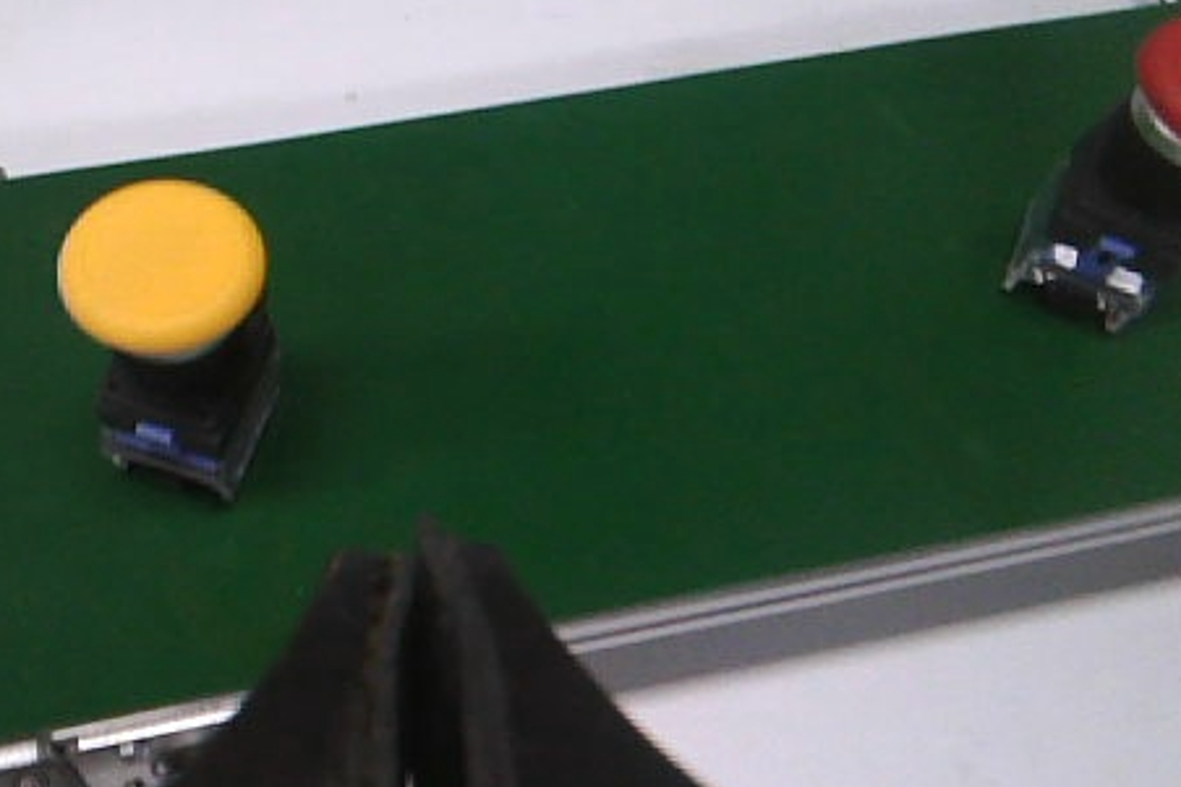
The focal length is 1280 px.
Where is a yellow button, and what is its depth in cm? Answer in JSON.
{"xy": [163, 254], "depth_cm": 23.8}
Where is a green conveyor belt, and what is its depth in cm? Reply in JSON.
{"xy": [680, 333], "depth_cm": 31.9}
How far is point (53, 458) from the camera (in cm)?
29.7
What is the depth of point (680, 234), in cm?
33.4
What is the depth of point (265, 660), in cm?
27.6
